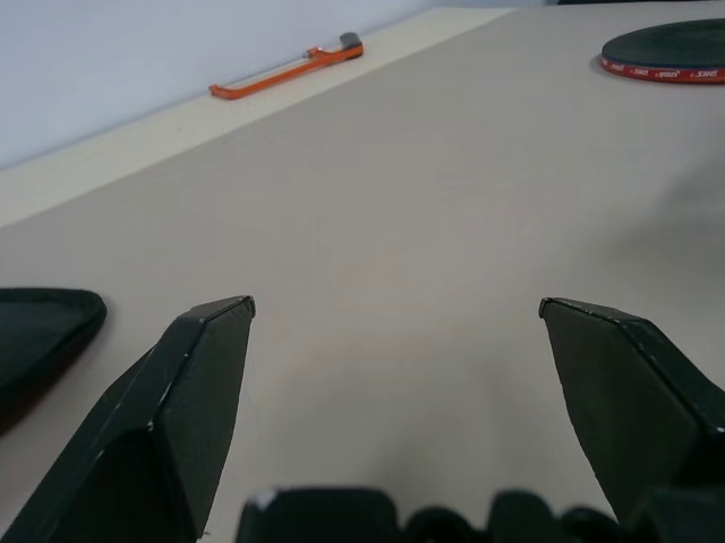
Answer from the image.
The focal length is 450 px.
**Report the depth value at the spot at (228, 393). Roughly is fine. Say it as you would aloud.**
Eight centimetres

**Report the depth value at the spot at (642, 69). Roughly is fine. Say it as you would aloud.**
Thirty-six centimetres

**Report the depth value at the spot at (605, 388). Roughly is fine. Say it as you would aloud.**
Eight centimetres

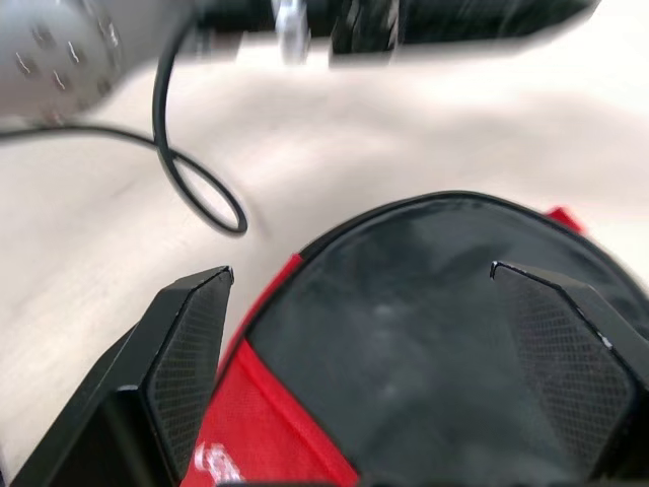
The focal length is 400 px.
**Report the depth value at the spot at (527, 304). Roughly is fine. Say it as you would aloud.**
Nine centimetres

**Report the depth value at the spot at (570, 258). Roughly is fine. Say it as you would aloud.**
Nineteen centimetres

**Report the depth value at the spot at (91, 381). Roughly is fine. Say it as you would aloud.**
Six centimetres

